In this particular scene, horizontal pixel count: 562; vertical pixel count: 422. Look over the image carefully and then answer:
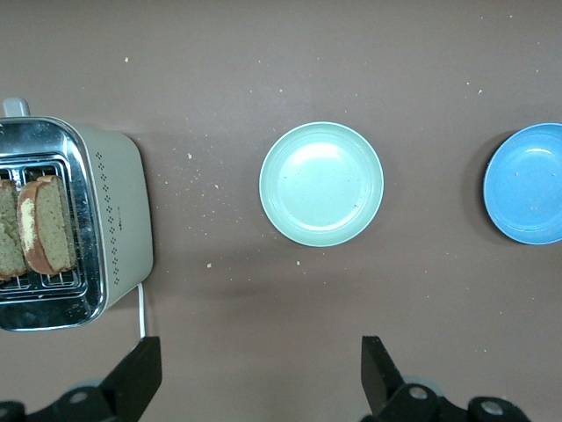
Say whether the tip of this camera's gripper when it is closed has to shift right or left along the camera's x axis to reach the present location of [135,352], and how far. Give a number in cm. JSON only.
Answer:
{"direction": "left", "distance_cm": 4.8}

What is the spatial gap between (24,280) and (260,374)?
40.0 cm

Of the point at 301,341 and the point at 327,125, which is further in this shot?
the point at 301,341

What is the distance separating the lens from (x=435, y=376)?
61.8 cm

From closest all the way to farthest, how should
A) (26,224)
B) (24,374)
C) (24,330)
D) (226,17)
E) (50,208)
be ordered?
(26,224) → (50,208) → (24,330) → (226,17) → (24,374)

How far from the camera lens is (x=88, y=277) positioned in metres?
0.395

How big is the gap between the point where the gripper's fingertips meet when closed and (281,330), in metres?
0.457

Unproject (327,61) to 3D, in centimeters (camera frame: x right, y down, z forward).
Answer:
(7.0, -24.3, 54.0)

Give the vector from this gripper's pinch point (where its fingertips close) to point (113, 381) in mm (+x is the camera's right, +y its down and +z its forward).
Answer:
(-48, -6, -50)

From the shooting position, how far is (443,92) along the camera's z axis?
552 mm

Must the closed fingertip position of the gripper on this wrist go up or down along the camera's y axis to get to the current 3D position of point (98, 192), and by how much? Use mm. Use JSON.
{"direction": "up", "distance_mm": 89}

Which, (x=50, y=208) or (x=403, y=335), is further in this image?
(x=403, y=335)

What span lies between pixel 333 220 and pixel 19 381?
0.622 m

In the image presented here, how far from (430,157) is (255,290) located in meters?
0.372

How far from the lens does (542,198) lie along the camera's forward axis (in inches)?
22.42

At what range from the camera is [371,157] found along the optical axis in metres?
0.543

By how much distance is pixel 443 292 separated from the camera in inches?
23.49

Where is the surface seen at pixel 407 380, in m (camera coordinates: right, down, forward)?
(0.225, 0.303, 0.618)

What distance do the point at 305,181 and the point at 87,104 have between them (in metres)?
0.370

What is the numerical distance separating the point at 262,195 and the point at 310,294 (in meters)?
0.193

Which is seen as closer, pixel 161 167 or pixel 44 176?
pixel 44 176

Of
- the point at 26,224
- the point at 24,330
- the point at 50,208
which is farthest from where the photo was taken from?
the point at 24,330

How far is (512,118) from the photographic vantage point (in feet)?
1.835

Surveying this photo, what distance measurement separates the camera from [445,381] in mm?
620

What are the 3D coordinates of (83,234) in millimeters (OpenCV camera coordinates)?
(-229, 22, 387)

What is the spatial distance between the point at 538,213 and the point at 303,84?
45.2 centimetres

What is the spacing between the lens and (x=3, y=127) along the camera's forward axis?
0.368 meters
